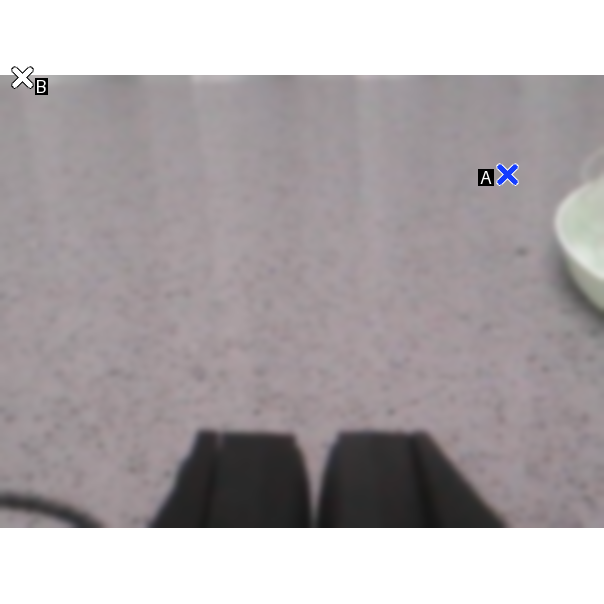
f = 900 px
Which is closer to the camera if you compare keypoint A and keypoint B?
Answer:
keypoint A
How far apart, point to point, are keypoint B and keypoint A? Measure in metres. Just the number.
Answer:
0.396
